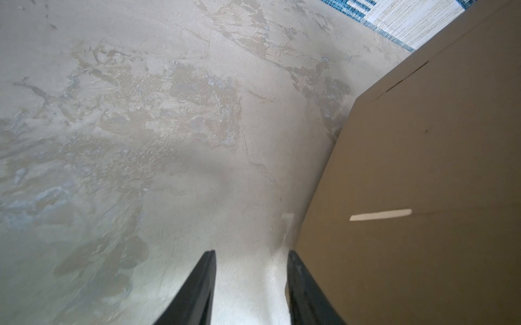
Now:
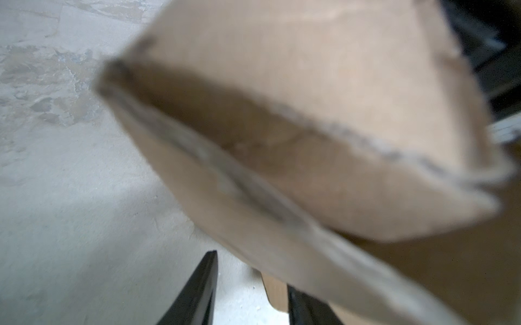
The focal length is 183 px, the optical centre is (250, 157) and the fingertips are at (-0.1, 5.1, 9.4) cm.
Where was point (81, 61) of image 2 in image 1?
[223, 87]
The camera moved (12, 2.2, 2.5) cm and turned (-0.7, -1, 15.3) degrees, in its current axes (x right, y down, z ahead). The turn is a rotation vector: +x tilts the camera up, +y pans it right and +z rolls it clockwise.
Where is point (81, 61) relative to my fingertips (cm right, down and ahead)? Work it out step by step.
In image 1: (223, 87)
Lens distortion: small
Without the rotation = (223, 87) rotated by (0.7, 1, -15.3) degrees = (208, 94)
Parallax in x = 208 - 81 = 127 px
Pixels from centre = 208 - 250 = -42 px
Depth = (focal length × move right - pixels from centre × move ahead) / parallax = (183 × 12 - (-42) × 2.5) / 127 = (2196 - (-105)) / 127 = 2301 / 127 = 18.1 cm
Right of the camera ≈ -16.8 cm
Down from the camera ≈ -8.9 cm
From the fingertips = (right, down, depth) - fingertips = (-16.8, -8.9, 18.1) - (-0.1, 5.1, 9.4) = (-16.7, -14.0, 8.7) cm
Would the fingertips close on that exact spot? no
